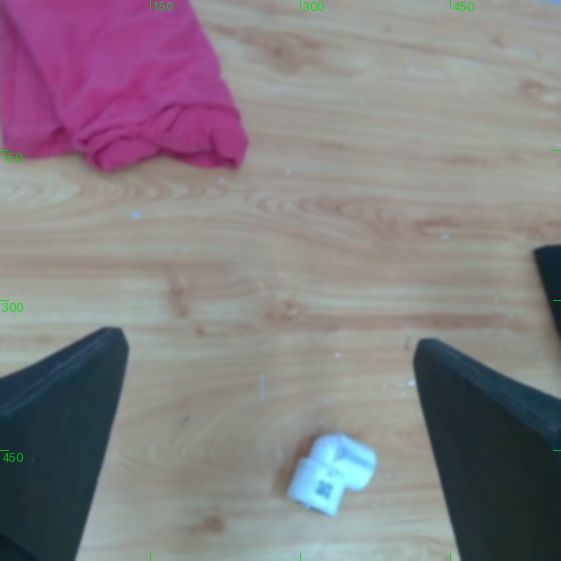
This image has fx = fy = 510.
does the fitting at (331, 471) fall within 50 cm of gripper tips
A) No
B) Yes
B
